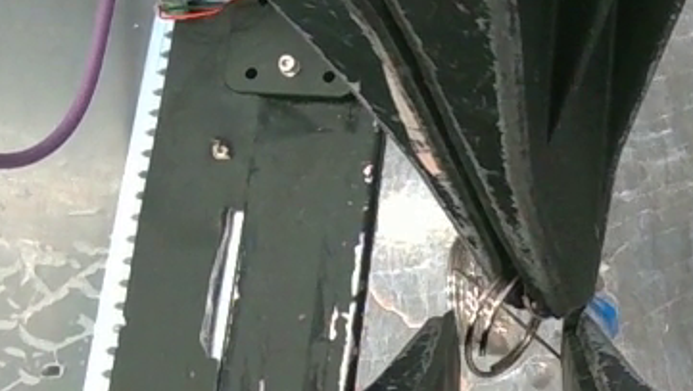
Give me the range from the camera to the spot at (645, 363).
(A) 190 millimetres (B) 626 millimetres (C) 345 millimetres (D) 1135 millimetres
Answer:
C
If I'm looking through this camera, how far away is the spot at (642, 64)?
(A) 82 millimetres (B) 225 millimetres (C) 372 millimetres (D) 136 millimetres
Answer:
D
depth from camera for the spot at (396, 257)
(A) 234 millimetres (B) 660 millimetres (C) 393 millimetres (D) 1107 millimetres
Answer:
C
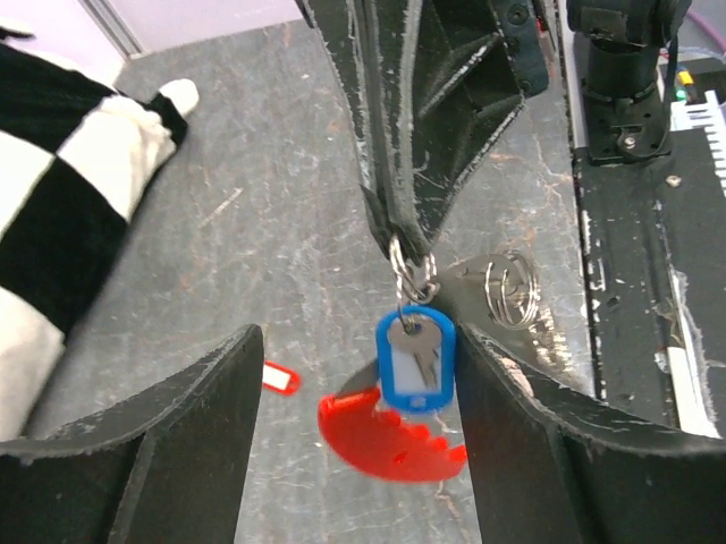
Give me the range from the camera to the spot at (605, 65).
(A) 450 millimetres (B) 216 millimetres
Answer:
A
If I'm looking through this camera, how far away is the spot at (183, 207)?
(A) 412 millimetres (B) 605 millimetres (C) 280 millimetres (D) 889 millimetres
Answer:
B
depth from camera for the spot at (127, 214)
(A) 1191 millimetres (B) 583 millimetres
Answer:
B
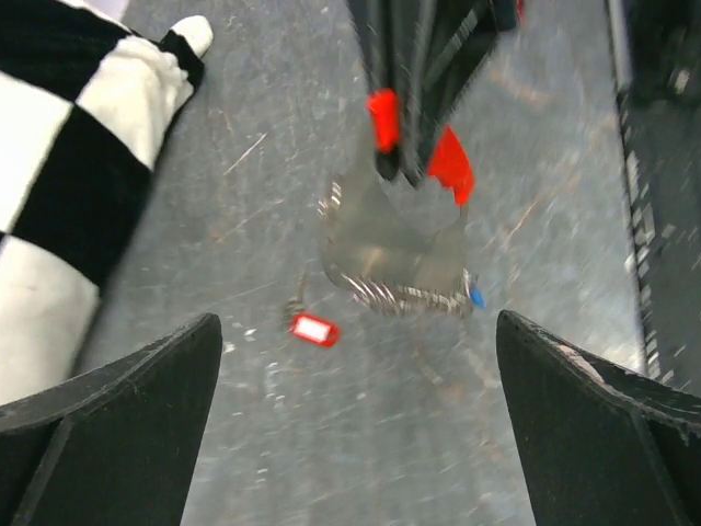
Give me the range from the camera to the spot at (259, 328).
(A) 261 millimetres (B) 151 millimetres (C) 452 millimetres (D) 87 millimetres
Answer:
C
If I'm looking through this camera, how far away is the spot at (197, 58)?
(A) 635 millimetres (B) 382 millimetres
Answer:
A
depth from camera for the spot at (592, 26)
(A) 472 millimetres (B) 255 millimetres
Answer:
A
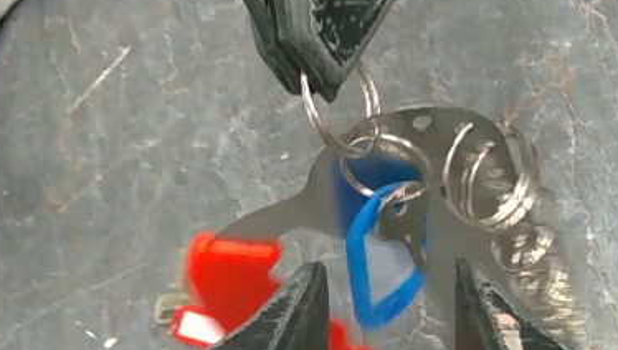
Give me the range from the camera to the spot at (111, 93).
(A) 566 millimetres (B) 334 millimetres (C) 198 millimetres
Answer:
A
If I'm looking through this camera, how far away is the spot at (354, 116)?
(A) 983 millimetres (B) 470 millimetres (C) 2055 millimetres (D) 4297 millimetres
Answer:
B
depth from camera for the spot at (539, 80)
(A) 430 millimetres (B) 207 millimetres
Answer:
A
